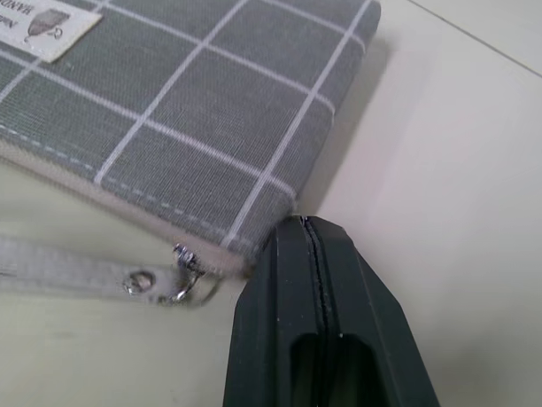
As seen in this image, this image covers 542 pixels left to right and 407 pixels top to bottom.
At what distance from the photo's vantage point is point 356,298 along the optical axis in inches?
2.47

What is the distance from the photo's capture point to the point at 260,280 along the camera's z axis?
0.223 ft

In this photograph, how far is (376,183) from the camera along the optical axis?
0.12 metres

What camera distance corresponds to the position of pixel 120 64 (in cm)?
10.4

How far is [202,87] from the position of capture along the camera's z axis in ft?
0.34

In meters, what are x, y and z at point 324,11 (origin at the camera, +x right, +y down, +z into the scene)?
(0.019, -0.070, 0.127)

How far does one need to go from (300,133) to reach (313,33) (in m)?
0.04

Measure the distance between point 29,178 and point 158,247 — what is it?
0.05 m

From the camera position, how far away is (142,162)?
90 mm

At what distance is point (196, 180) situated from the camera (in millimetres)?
89

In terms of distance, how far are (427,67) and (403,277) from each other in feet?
0.31

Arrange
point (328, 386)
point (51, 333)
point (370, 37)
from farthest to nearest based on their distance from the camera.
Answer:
point (370, 37), point (51, 333), point (328, 386)

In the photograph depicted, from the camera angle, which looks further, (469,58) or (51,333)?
(469,58)

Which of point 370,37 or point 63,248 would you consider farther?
point 370,37

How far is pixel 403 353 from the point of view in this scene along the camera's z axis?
0.183ft

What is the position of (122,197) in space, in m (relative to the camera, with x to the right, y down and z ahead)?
(-0.037, -0.001, 0.086)

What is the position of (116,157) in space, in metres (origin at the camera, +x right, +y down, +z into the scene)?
(-0.040, -0.012, 0.090)

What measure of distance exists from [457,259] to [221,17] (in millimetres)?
110

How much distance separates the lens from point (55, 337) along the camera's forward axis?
0.285 ft

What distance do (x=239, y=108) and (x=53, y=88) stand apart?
53 mm

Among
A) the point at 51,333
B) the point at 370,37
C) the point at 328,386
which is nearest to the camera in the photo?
the point at 328,386
